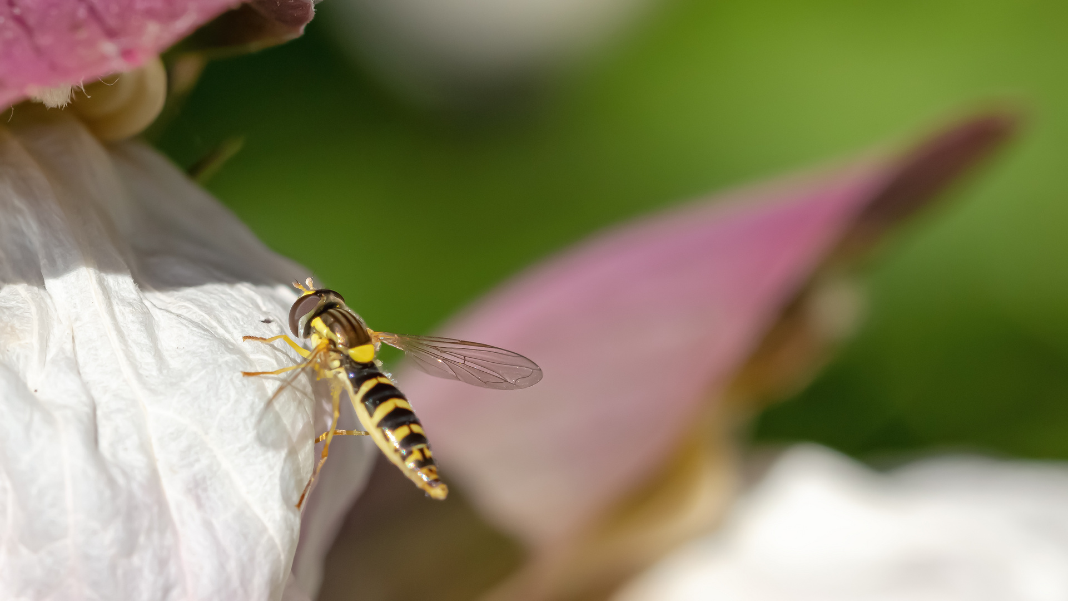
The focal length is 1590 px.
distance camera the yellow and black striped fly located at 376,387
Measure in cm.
5.8 cm.

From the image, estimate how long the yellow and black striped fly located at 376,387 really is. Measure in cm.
1.1 cm.

